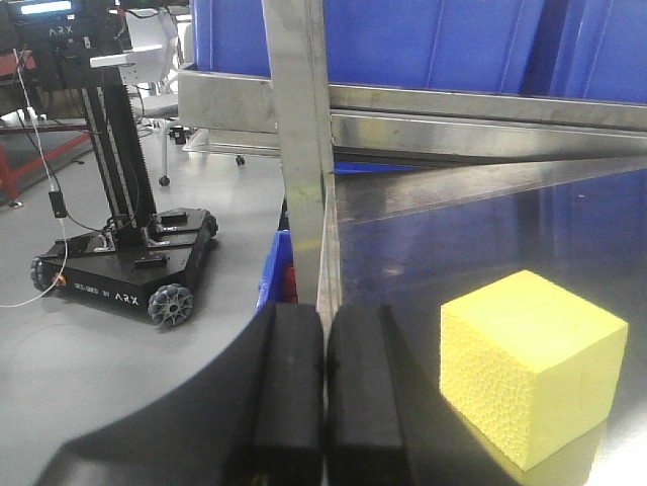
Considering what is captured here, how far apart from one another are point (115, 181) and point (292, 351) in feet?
4.925

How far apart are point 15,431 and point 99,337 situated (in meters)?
0.309

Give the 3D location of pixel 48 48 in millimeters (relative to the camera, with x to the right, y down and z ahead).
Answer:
(-642, -419, 1224)

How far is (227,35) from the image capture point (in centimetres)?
65.1

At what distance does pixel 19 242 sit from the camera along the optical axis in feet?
6.580

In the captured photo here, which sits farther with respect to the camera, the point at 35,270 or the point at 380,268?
the point at 35,270

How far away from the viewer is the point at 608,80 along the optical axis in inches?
25.45

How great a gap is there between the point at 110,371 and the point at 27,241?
41.45 inches

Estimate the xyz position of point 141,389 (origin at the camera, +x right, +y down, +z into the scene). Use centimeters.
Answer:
(-39.5, 39.1, 116.2)

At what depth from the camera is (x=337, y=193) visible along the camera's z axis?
1.837 feet

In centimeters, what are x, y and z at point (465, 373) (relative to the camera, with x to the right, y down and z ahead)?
(7.7, 7.7, 25.2)

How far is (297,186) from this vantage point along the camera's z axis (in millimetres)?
624

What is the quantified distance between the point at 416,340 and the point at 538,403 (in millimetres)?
107

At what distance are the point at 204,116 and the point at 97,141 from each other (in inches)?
34.81

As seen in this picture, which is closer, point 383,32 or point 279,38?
point 279,38

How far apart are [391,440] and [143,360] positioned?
1297 millimetres

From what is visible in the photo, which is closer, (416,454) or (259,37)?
(416,454)

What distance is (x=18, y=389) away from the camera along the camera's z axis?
1.193 m

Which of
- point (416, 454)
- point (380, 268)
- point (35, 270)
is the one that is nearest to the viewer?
point (416, 454)

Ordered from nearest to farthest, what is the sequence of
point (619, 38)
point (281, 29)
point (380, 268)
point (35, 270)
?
point (380, 268)
point (281, 29)
point (619, 38)
point (35, 270)

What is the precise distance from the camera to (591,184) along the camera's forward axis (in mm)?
538

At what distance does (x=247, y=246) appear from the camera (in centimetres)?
178.0

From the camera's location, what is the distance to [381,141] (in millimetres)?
619
